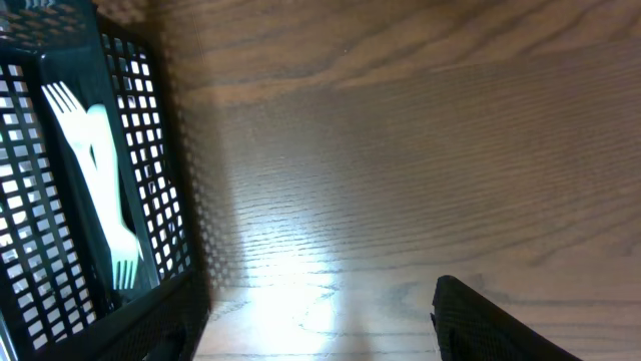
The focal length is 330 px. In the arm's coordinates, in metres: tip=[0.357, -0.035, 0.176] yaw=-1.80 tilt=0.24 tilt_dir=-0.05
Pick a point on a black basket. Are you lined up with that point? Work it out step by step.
Black basket: pixel (63, 45)
Going straight down, the gripper lands at: (328, 177)
Offset right in the picture ≈ -0.215 m
Offset up in the picture ≈ 0.106 m
Picture right, in the arm's axes = (cos(yaw), sin(yaw)) = (cos(-1.80), sin(-1.80)) = (-0.227, -0.974)
Picture up, in the arm's axes = (-sin(yaw), cos(yaw)) = (0.974, -0.227)
Move = offset right × picture right + offset up × picture up = -0.215 × (-0.227, -0.974) + 0.106 × (0.974, -0.227) = (0.152, 0.185) m
New position = tip + move = (0.357, -0.035) + (0.152, 0.185) = (0.509, 0.150) m
Distance to move = √(0.152² + 0.185²) = 0.239 m
Lined up (within 0.02 m)? 0.239 ≥ 0.02, so no
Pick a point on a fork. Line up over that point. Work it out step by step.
Fork: pixel (85, 126)
Going straight down, the gripper lands at: (328, 177)
Offset right in the picture ≈ -0.207 m
Offset up in the picture ≈ 0.041 m
Picture right, in the arm's axes = (cos(yaw), sin(yaw)) = (cos(-1.80), sin(-1.80)) = (-0.227, -0.974)
Picture up, in the arm's axes = (-sin(yaw), cos(yaw)) = (0.974, -0.227)
Move = offset right × picture right + offset up × picture up = -0.207 × (-0.227, -0.974) + 0.041 × (0.974, -0.227) = (0.087, 0.192) m
New position = tip + move = (0.357, -0.035) + (0.087, 0.192) = (0.444, 0.157) m
Distance to move = √(0.087² + 0.192²) = 0.211 m
Lined up before moving (within 0.02 m)? 0.211 ≥ 0.02, so no
